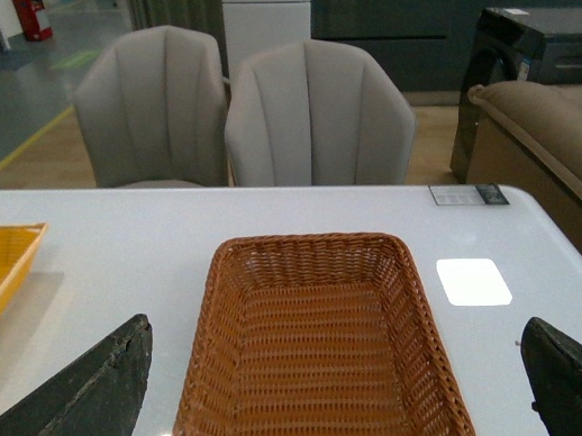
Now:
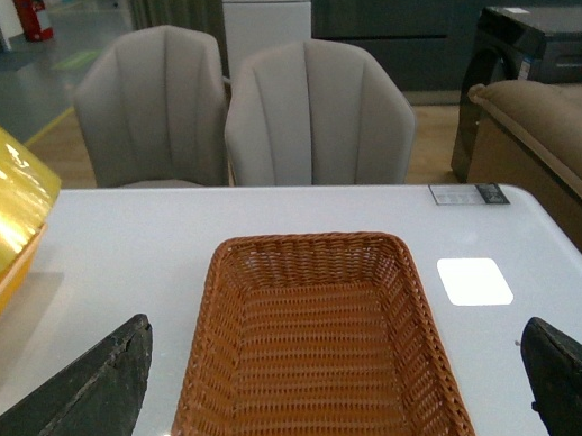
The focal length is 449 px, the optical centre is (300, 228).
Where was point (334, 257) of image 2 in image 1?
[334, 258]
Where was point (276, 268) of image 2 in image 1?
[277, 268]
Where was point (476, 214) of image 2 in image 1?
[476, 214]
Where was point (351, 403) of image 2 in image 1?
[351, 404]
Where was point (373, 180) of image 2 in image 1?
[373, 180]
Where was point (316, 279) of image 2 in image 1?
[316, 279]
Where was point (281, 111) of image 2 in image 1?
[281, 112]
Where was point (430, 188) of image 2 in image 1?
[430, 188]
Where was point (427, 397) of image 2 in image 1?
[428, 397]
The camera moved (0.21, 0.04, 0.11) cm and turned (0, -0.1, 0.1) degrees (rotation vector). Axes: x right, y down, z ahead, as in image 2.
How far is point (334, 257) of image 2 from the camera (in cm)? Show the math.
Match in image 1: (334, 258)
Lens distortion: small
Corrected for the turn = (334, 258) rotated by (0, 0.1, -0.1) degrees = (335, 258)
Disparity in x = 335 - 334 = 1 px, too small to triangulate
Depth by eye ≈ 57.9 cm
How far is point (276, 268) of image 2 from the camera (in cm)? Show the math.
Match in image 1: (277, 268)
Lens distortion: small
Corrected for the turn = (277, 268) rotated by (0, 0.1, -0.1) degrees = (278, 268)
Disparity in x = 278 - 276 = 2 px, too small to triangulate
Depth by eye ≈ 58.3 cm
